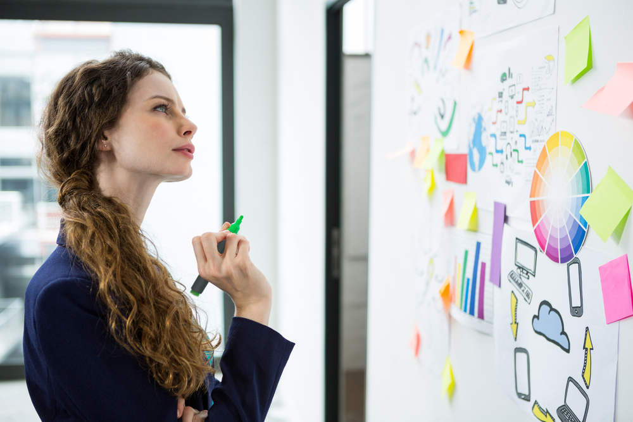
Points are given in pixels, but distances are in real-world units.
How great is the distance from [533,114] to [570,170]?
0.12 m

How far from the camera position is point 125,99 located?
2.67 ft

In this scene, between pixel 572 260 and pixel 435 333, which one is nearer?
pixel 572 260

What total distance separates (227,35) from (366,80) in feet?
3.37

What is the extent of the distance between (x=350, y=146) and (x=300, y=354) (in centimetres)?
117

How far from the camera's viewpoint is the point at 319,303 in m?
2.00

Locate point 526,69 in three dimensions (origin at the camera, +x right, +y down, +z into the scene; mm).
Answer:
(320, -216, 698)

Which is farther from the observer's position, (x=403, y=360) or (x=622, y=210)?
(x=403, y=360)

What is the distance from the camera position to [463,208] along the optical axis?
894mm

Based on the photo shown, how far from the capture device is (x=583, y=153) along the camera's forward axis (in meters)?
0.59

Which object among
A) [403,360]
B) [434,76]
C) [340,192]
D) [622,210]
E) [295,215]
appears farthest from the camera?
[295,215]

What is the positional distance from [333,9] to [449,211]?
1.20 m

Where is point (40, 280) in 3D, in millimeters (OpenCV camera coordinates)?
(-400, 101, 664)

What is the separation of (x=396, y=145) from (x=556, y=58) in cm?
59

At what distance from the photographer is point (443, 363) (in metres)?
0.98

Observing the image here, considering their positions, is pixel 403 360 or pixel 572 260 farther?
pixel 403 360

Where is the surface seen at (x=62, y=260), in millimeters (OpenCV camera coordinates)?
(-383, 75, 692)

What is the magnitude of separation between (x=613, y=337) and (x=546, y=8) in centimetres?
46

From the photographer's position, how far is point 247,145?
9.21 feet

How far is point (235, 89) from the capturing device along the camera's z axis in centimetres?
295

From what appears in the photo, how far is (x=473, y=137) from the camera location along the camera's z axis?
0.86m

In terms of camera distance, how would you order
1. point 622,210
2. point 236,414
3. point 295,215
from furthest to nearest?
point 295,215
point 236,414
point 622,210

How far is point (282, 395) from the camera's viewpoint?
9.38ft
